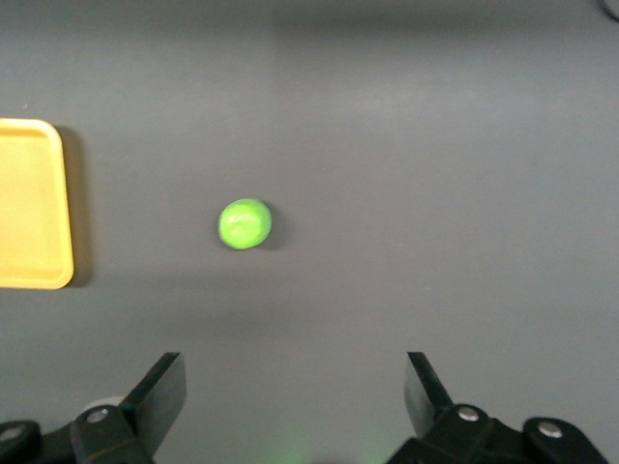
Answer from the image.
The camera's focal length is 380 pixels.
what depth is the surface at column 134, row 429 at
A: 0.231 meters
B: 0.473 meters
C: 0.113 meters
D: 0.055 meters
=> C
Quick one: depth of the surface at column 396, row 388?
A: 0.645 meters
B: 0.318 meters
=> A
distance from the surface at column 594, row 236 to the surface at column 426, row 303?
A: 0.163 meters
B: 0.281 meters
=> B
